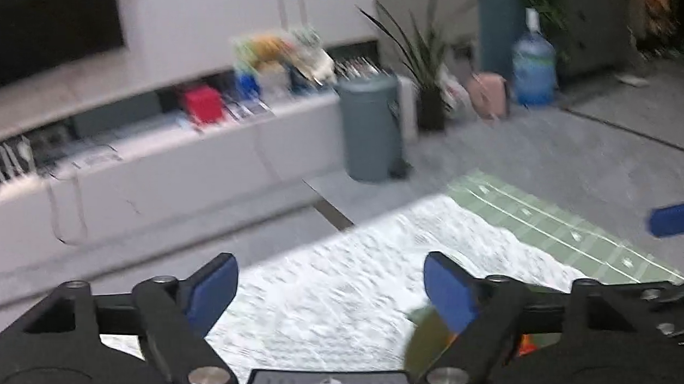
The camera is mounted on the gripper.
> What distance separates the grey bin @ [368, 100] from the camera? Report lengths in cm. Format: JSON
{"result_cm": 151.2}
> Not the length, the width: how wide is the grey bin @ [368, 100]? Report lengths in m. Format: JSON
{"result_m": 0.226}
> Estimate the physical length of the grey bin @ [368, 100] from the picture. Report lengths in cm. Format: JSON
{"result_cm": 42.6}
